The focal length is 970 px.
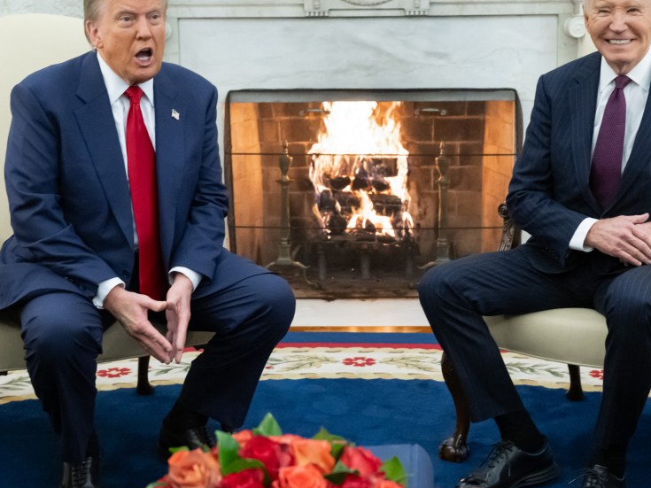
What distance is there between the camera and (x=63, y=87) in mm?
2388

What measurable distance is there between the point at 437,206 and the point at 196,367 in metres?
2.11

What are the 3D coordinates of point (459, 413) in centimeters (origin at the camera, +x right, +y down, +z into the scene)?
(35, 44, 254)

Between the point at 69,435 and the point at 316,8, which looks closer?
the point at 69,435

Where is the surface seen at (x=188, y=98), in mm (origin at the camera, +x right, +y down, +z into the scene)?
(-352, -373, 2522)

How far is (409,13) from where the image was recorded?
4.09 m

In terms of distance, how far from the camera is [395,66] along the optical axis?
4.18 meters

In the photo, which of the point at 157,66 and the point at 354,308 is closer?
the point at 157,66

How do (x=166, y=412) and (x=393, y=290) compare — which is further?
(x=393, y=290)

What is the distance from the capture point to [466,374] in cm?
234

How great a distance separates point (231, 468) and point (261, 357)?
1.30 meters

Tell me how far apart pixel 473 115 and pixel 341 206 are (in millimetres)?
705

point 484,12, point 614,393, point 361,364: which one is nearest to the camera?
point 614,393

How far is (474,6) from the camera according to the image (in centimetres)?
407

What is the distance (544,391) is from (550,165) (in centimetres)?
84

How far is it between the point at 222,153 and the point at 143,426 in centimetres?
177

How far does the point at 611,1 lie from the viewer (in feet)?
7.66

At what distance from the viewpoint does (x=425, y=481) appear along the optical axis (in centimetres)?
156

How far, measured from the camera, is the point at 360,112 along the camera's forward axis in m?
4.21

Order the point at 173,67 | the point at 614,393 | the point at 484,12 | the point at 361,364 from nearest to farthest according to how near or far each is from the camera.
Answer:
the point at 614,393, the point at 173,67, the point at 361,364, the point at 484,12

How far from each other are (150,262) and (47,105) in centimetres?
45

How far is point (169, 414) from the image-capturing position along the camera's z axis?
2.54m

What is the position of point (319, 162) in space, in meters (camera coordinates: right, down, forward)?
(-0.03, -0.36, 4.26)
